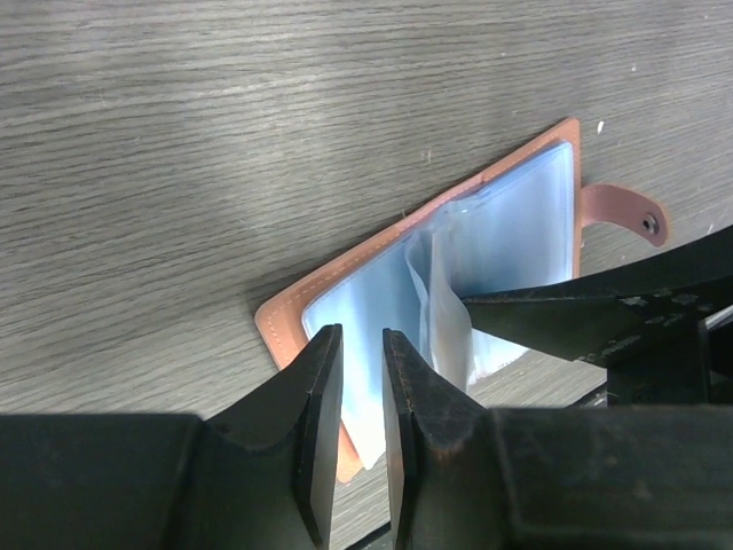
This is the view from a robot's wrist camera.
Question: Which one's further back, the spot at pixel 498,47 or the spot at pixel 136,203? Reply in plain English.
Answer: As for the spot at pixel 498,47 and the spot at pixel 136,203, the farther away is the spot at pixel 498,47.

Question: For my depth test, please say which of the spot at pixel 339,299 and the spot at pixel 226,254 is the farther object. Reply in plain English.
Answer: Seen from the camera, of the spot at pixel 339,299 and the spot at pixel 226,254 the further one is the spot at pixel 339,299.

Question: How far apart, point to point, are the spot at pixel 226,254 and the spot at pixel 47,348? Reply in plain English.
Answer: Straight-line distance, the spot at pixel 226,254 to the spot at pixel 47,348: 5.3 cm.

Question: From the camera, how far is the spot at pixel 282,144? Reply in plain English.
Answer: The range from the camera to the spot at pixel 282,144 is 14.4 cm.

